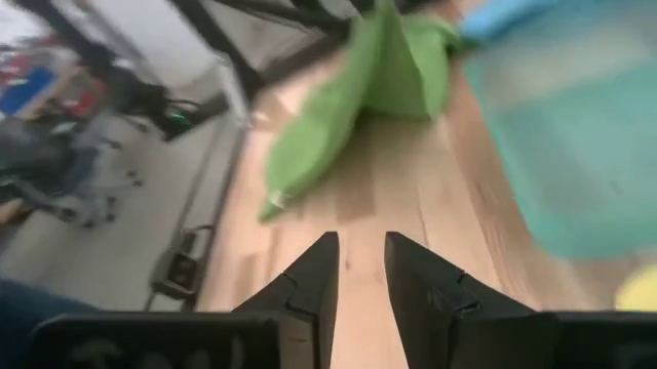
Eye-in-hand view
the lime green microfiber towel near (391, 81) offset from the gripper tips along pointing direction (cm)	26.2
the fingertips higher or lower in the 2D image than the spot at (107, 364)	higher
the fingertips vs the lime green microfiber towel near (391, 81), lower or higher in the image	lower
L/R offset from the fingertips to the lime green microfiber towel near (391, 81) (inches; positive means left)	-2.0
